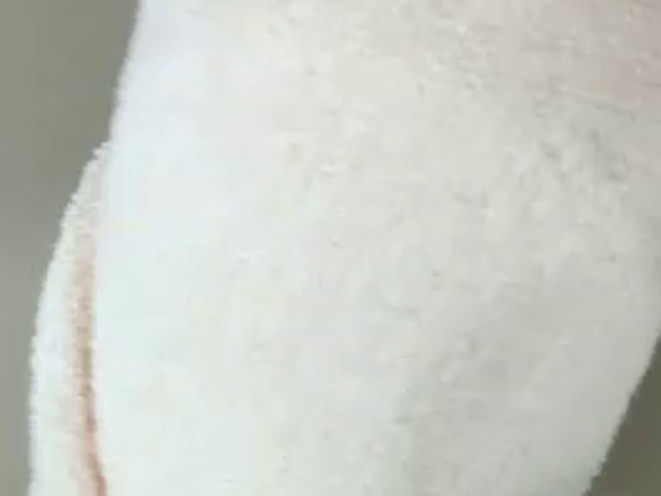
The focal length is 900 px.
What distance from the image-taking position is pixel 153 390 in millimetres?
92

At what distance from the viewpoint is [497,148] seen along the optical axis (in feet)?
0.26

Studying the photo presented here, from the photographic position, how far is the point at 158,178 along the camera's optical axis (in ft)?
0.29

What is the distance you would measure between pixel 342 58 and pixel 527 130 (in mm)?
18

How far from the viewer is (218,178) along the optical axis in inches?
3.41

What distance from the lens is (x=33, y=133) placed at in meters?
0.16

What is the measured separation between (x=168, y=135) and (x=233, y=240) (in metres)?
0.01

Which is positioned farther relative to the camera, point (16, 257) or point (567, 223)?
point (16, 257)

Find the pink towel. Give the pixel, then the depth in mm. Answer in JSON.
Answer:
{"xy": [355, 362], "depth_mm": 84}

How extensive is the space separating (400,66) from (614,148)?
21 mm

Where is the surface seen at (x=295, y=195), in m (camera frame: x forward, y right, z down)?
(0.084, -0.003, -0.005)

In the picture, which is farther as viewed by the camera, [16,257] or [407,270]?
[16,257]

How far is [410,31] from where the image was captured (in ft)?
0.27

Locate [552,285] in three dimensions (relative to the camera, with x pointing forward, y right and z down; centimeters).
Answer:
(8.2, 2.1, 0.3)

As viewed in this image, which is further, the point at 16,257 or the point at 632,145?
the point at 16,257

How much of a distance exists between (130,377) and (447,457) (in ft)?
0.11

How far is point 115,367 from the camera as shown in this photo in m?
0.09

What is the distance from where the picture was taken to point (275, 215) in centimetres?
8.5
